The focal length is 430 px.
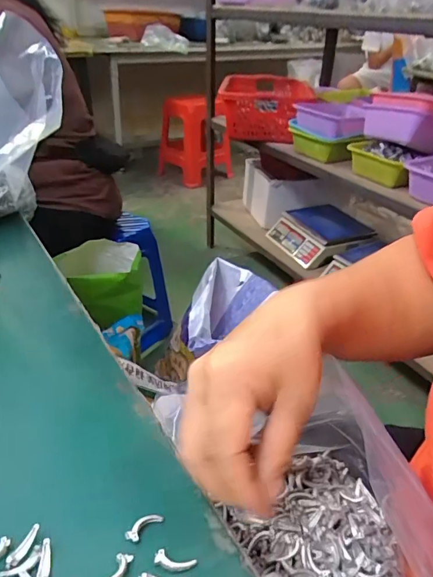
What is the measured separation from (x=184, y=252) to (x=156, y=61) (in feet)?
2.827

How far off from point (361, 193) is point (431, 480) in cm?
136.0

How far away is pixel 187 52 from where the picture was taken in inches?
75.36

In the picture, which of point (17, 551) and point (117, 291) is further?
point (117, 291)

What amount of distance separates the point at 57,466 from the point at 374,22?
3.019 ft

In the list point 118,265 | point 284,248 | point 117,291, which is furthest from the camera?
point 284,248

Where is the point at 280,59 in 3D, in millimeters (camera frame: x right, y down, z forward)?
(320, -1141, 2139)

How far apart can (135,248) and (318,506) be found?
505 millimetres

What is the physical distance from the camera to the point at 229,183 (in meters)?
2.158

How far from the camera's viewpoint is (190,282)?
188.1cm

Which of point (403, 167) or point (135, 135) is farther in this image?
point (135, 135)

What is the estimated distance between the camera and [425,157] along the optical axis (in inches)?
39.41

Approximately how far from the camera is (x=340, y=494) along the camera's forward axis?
0.308 m

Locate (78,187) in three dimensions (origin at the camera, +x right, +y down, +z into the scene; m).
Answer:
(-0.324, -0.238, 1.010)

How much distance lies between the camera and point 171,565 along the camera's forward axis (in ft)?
0.699

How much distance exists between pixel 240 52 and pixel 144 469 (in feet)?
6.807

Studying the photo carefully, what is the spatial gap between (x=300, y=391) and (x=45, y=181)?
91.2 cm

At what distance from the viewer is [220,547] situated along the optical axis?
22.4 cm

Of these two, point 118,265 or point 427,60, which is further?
point 427,60

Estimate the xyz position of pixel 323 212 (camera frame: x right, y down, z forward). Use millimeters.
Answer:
(393, -278, 1577)

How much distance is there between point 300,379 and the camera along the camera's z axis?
23.3 cm

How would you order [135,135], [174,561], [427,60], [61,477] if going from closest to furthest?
[174,561]
[61,477]
[427,60]
[135,135]

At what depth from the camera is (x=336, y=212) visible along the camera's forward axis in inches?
62.34
